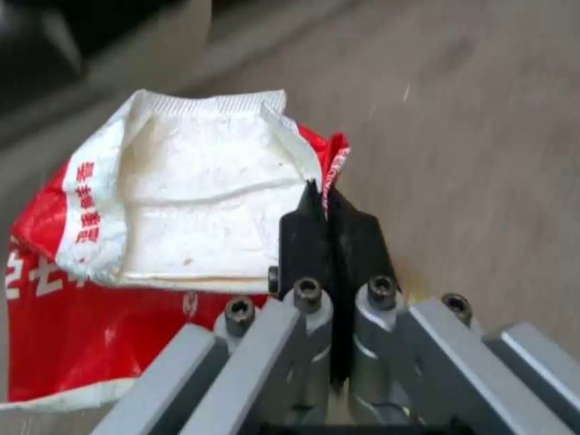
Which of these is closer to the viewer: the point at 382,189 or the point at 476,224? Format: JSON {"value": "point at 476,224"}
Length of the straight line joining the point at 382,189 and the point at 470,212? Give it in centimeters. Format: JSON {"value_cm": 7.9}
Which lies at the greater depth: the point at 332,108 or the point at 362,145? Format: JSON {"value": "point at 332,108"}
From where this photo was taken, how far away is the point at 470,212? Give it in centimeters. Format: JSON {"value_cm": 29.8}
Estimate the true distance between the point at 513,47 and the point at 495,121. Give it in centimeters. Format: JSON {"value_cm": 17.5}
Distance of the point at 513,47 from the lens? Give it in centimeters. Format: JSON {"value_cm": 48.1}
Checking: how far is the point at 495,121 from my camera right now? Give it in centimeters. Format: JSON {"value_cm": 37.6}
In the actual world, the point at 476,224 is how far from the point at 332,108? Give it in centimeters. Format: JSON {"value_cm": 22.3}
